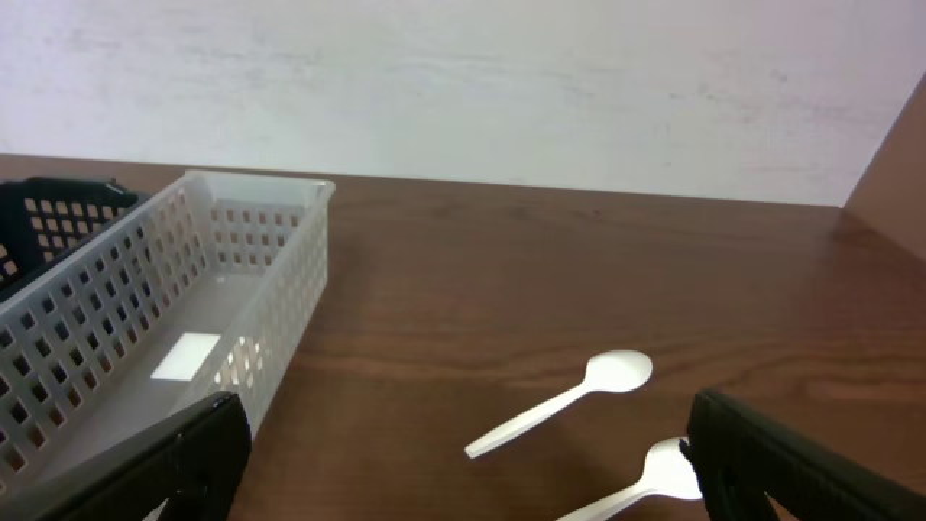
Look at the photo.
Looking at the spoon at <560, 401> and the white basket at <175, 319>, the one closer to the robot's fingers is the spoon.
